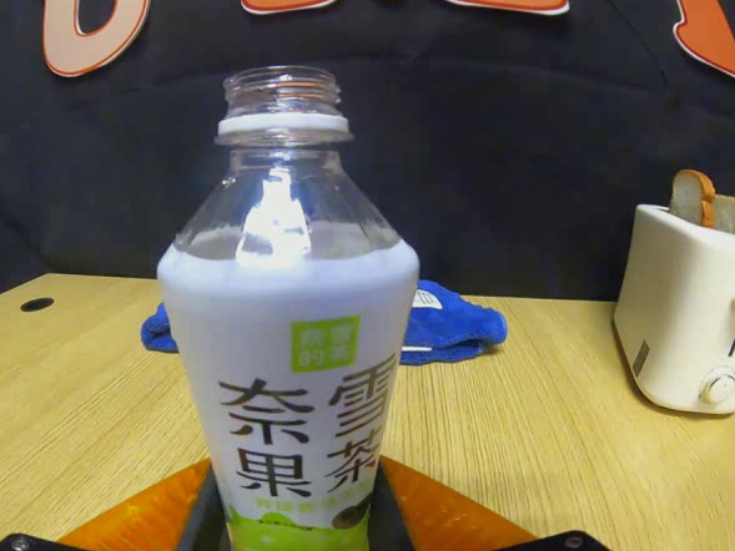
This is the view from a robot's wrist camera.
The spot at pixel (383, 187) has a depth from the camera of 452 millimetres.
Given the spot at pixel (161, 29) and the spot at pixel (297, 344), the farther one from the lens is the spot at pixel (161, 29).
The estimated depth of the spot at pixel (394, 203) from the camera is 457 millimetres.
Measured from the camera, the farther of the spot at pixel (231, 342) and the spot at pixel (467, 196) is the spot at pixel (467, 196).
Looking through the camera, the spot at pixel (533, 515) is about 185 millimetres away.
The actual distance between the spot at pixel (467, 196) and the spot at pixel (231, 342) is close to 410 millimetres.
